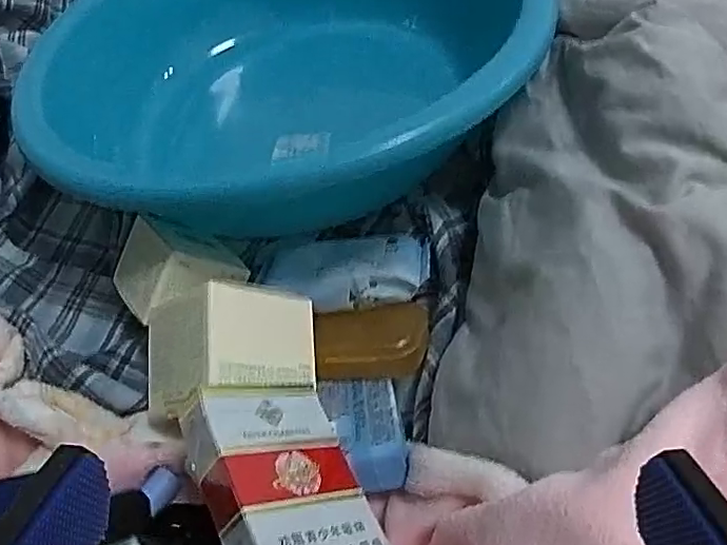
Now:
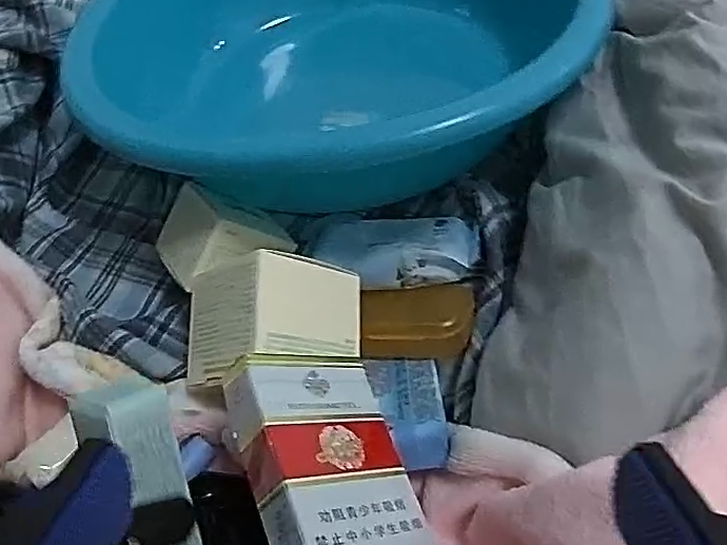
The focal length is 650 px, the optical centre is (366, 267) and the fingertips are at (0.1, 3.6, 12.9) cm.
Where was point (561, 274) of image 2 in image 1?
[508, 288]
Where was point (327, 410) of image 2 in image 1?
[281, 437]
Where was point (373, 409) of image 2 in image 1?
[328, 433]
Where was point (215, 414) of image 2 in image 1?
[177, 445]
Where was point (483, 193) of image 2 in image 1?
[433, 209]
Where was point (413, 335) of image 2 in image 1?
[368, 357]
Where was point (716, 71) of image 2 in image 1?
[660, 72]
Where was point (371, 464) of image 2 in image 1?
[328, 488]
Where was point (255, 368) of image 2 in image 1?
[209, 400]
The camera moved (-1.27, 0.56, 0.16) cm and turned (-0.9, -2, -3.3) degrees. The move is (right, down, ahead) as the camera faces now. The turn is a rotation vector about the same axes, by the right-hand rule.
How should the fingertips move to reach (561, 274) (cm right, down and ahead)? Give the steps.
Match in image 1: (508, 288)
Lens distortion: too large to triangulate
Depth by eye ≈ 26.8 cm
Right of the camera ≈ 8.3 cm
Down from the camera ≈ 0.3 cm
From the fingertips = (right, down, depth) − fingertips = (8.3, 0.3, 26.8) − (0.1, 3.6, 12.9) = (8.2, -3.3, 13.9) cm
Between the fingers? no
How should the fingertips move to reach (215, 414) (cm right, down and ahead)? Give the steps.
Match in image 1: (177, 445)
Lens distortion: too large to triangulate
Depth by eye ≈ 29.0 cm
Right of the camera ≈ -7.0 cm
Down from the camera ≈ 6.8 cm
From the fingertips = (right, down, depth) − fingertips = (-7.0, 6.8, 29.0) − (0.1, 3.6, 12.9) = (-7.1, 3.2, 16.1) cm
Between the fingers? no
